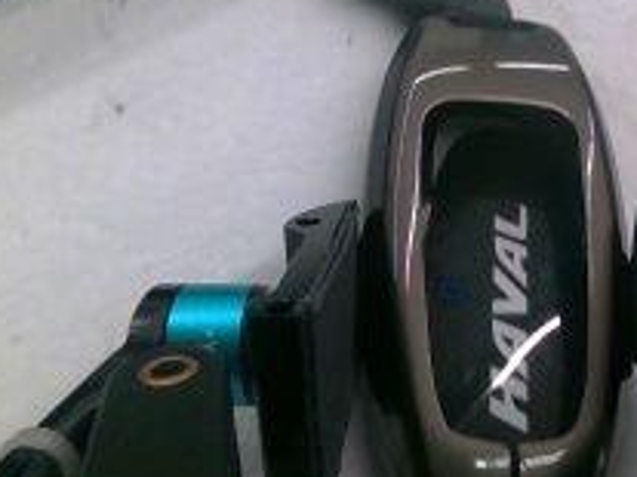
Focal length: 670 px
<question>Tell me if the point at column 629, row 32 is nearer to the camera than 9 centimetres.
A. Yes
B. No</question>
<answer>B.</answer>
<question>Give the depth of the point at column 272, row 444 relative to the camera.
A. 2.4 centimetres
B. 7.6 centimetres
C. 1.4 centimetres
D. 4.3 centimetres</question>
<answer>B.</answer>
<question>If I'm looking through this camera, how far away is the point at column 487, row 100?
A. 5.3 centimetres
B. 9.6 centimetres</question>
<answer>B.</answer>
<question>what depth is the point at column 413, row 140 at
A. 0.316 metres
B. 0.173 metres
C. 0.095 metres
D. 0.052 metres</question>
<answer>C.</answer>
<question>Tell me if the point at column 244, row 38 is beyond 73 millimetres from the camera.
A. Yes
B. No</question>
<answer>A.</answer>
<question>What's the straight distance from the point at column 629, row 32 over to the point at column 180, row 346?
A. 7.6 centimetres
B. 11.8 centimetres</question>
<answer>B.</answer>
